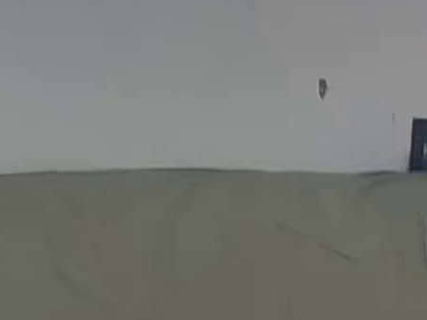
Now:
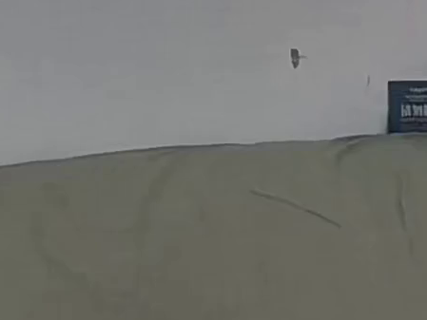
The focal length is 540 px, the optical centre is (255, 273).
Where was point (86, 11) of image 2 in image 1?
[116, 24]
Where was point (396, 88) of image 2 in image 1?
[420, 126]
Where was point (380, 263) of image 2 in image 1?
[401, 307]
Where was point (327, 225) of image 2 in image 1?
[348, 263]
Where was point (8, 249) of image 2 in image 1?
[23, 260]
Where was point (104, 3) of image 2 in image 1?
[135, 17]
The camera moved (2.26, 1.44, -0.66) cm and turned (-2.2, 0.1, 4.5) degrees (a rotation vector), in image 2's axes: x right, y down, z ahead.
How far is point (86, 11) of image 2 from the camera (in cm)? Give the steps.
Same point in image 1: (116, 24)
Lens distortion: too large to triangulate
Estimated depth ≈ 107.4 cm
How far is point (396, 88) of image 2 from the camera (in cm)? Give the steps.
Same point in image 1: (420, 126)
Lens distortion: too large to triangulate
Estimated depth ≈ 120.1 cm
